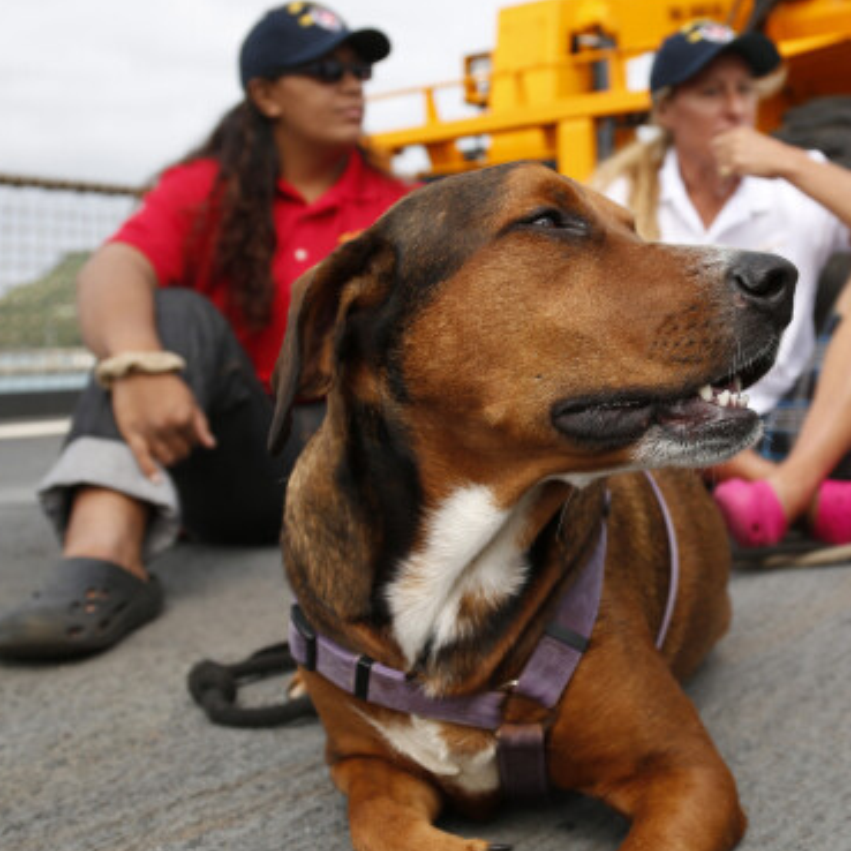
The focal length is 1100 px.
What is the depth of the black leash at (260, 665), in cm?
208.1
